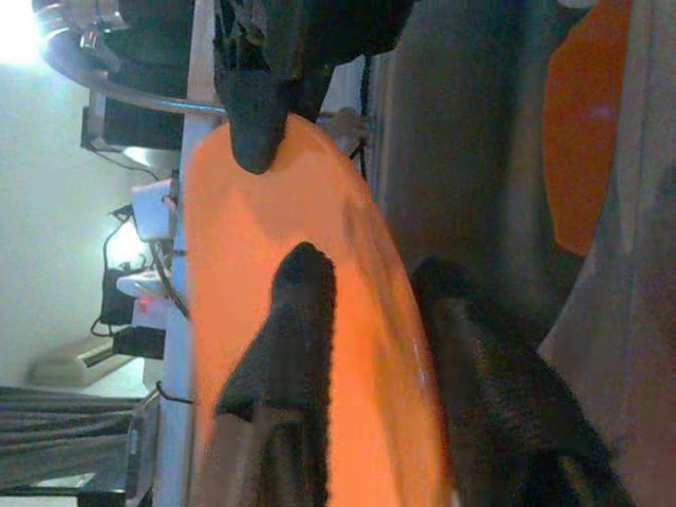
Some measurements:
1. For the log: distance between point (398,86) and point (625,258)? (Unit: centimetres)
It's about 40.0 cm.
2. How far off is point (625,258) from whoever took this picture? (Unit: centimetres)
Around 11.5 cm.
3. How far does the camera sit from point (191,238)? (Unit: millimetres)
It's roughly 247 mm from the lens.
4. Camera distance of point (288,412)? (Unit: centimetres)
Approximately 6.1 cm.
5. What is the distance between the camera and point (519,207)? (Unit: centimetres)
Close to 44.3 cm.
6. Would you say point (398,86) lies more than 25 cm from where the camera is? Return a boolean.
true
